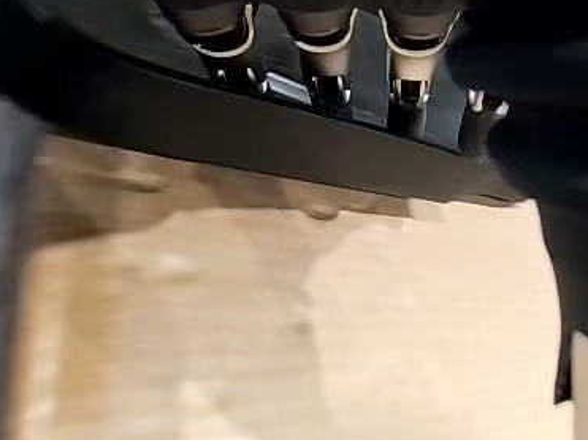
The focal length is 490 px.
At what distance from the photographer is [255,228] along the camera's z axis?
0.542 ft

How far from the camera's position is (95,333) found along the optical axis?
0.437 feet

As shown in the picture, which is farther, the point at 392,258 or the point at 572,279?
the point at 392,258

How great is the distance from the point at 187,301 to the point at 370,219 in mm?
77

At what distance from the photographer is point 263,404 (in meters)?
0.14

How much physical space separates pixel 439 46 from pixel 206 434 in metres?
0.12

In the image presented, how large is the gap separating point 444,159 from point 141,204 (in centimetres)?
9.7

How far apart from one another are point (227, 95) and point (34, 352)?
0.253 feet

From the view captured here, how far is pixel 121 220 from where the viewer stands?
0.15m

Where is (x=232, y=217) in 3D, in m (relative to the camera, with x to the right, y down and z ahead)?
(-0.019, -0.001, 0.163)

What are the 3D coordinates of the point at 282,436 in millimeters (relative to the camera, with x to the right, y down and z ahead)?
(-3, 64, 144)

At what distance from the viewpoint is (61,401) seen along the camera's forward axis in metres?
0.12

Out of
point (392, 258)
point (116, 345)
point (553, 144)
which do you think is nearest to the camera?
point (553, 144)

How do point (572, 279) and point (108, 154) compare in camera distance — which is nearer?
point (572, 279)

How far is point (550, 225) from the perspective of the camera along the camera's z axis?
0.216 feet

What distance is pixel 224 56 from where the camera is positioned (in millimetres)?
129

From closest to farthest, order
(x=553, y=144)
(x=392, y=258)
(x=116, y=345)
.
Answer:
(x=553, y=144), (x=116, y=345), (x=392, y=258)

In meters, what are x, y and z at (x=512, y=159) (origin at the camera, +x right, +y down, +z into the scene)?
(0.030, -0.009, 0.066)

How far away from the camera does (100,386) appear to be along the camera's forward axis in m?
0.13

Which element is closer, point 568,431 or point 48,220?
point 48,220

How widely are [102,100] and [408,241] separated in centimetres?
12.0

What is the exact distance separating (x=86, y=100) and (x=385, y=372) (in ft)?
0.40

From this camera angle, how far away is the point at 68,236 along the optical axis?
0.14 meters
